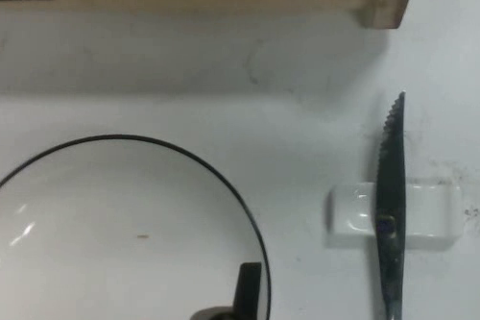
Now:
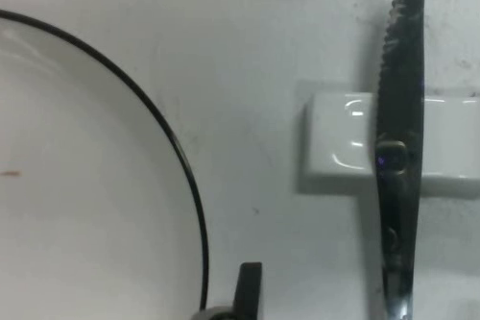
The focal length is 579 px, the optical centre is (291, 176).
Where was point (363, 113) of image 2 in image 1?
[367, 195]
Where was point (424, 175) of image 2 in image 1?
[407, 235]
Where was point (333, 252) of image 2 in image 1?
[351, 287]
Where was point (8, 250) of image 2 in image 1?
[141, 286]
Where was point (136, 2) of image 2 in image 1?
[222, 126]
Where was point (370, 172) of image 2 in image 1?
[372, 233]
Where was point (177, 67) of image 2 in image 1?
[247, 167]
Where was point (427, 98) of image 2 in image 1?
[408, 185]
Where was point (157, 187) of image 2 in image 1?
[236, 245]
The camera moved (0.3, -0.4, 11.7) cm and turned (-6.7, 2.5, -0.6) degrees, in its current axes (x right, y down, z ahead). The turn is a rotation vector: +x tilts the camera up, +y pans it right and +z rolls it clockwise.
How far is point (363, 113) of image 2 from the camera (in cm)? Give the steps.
Same point in image 1: (367, 195)
Lens distortion: small
Corrected for the turn = (367, 195) rotated by (6.7, -2.5, 0.6) degrees = (342, 128)
Disparity in x = 342 − 363 = -21 px
Pixels from centre = 342 − 291 = 51 px
Depth = (focal length × move right − pixels from centre × move ahead) ÷ disparity = (579 × 0.3 − 51 × 11.7) ÷ (-21) = (173.7 − 596.7) ÷ (-21) = -423 ÷ (-21) = 20.1 cm
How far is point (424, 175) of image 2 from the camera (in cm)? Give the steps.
Same point in image 1: (407, 235)
Lens distortion: small
Corrected for the turn = (407, 235) rotated by (6.7, -2.5, 0.6) degrees = (380, 168)
Disparity in x = 380 − 424 = -44 px
Pixels from centre = 380 − 291 = 89 px
Depth = (focal length × move right − pixels from centre × move ahead) ÷ disparity = (579 × 0.3 − 89 × 11.7) ÷ (-44) = (173.7 − 1041.3) ÷ (-44) = -867.6 ÷ (-44) = 19.7 cm
